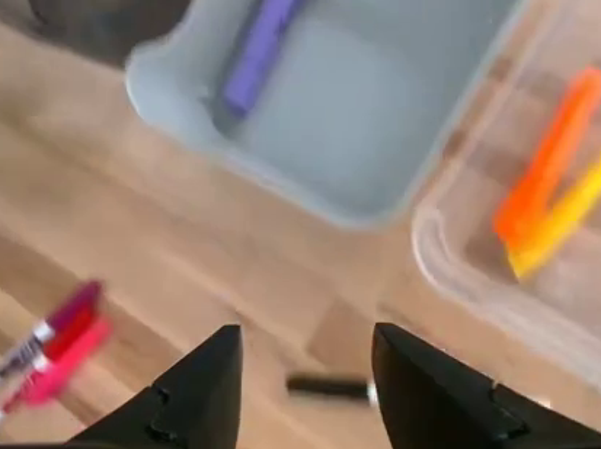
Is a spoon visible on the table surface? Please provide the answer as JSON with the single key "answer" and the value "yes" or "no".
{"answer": "no"}
offset fingertips→the grey bin near [377, 118], gripper frame, all three axes
Measure in centimetres.
right by 4.8 cm, then up by 3.9 cm, then forward by 17.0 cm
How far must the jaws travel forward to reach the level of the purple marker near [259, 54]? Measure in centimetres.
roughly 19.2 cm
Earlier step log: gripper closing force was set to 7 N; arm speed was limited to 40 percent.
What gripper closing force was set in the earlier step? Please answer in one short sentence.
The gripper closing force was set to 7 N.
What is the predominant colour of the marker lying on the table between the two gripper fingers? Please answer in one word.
Black
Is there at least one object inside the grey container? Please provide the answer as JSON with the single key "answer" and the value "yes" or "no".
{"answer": "yes"}
Quick one: lateral offset from the jaws to the orange marker near [547, 153]? Measure in centimetres.
right by 12.4 cm
